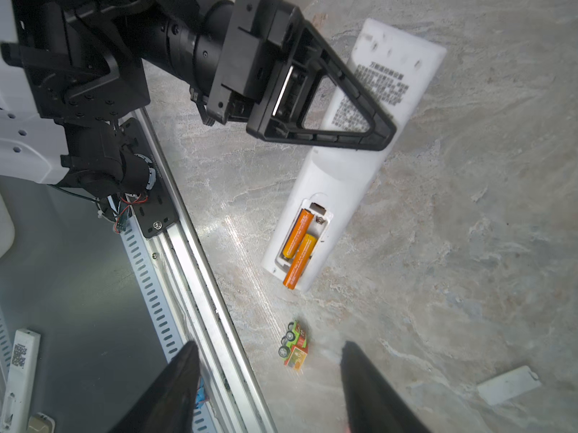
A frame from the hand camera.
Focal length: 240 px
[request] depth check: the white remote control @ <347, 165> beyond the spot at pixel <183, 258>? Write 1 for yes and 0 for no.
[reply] 0
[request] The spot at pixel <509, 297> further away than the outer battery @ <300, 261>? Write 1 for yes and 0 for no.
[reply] 1
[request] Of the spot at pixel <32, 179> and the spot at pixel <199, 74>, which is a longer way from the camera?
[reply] the spot at pixel <32, 179>
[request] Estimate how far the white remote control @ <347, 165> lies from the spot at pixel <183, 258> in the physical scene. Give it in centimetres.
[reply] 33.1 cm
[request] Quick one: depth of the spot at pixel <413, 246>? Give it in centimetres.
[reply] 33.8 cm
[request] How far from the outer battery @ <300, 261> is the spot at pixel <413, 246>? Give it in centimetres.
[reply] 21.4 cm
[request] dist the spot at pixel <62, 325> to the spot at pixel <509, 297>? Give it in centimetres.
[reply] 71.6 cm
